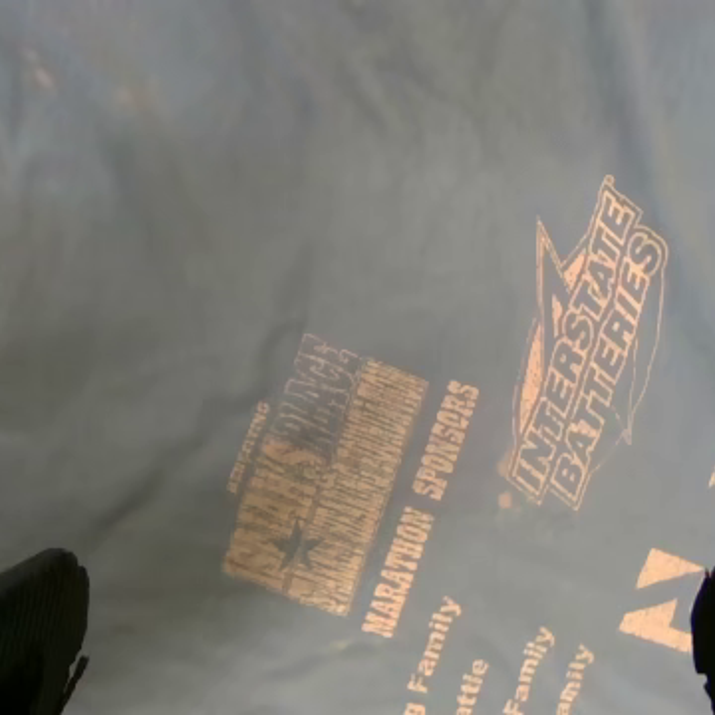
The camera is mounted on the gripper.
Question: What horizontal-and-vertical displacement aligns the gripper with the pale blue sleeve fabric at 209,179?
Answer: left 6.0 centimetres, then up 3.2 centimetres

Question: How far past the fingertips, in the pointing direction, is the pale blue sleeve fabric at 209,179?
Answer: 14.4 centimetres

